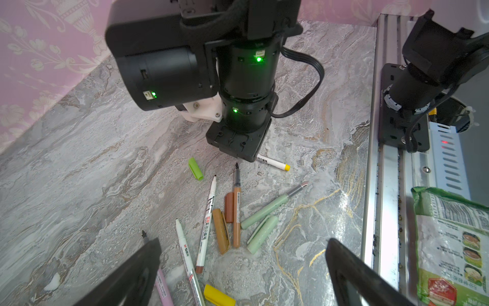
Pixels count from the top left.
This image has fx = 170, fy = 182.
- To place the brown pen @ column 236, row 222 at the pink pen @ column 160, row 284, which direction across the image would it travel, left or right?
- left
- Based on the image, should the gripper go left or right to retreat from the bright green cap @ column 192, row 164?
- right
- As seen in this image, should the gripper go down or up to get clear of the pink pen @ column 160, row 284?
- up
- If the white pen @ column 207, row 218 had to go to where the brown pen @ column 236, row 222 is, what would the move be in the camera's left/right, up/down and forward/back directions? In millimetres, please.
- right: 44 mm, down: 3 mm, back: 6 mm
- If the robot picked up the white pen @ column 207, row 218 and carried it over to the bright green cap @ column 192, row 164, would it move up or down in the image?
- up
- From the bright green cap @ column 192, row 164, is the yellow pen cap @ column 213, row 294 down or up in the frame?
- down
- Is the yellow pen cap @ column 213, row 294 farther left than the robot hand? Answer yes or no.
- yes
